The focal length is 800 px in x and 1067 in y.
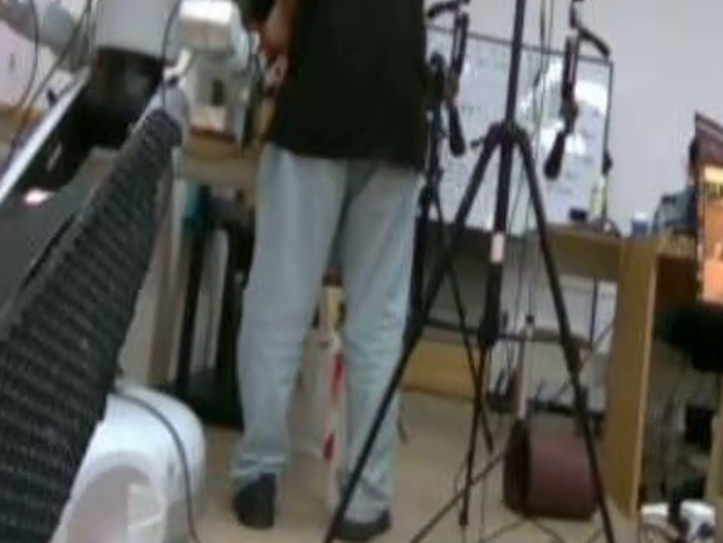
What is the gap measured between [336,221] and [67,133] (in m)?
0.636

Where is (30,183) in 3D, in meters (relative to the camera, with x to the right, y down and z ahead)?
(-0.651, -0.135, 1.672)

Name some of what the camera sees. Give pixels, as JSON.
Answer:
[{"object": "tripod", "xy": [501, 205]}]

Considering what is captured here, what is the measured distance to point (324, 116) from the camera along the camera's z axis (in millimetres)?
1915

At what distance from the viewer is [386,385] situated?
2078mm

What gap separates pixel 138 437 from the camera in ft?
5.349

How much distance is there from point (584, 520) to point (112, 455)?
1633 mm

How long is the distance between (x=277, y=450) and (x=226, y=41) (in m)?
0.814

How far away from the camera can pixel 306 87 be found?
1.928 m

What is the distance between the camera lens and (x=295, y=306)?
79.61 inches

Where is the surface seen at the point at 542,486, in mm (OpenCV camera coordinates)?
(586, 518, 2587)

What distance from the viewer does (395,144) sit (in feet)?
6.433

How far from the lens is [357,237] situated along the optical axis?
2.064 metres

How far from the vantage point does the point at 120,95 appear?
1.845 m
